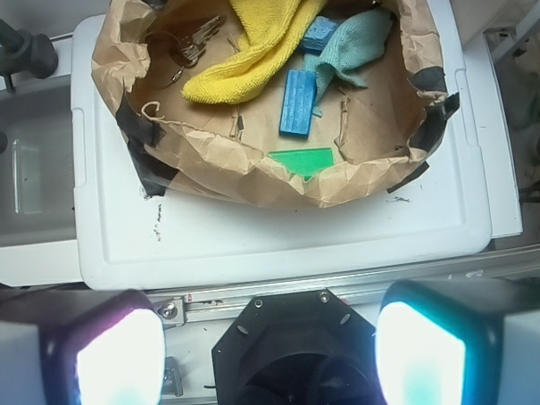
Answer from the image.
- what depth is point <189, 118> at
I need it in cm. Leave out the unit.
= 27.8
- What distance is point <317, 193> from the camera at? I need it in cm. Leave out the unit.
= 18.6
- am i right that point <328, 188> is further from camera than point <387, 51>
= no
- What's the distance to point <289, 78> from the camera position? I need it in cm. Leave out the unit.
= 27.4
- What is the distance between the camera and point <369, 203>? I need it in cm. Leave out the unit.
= 28.7
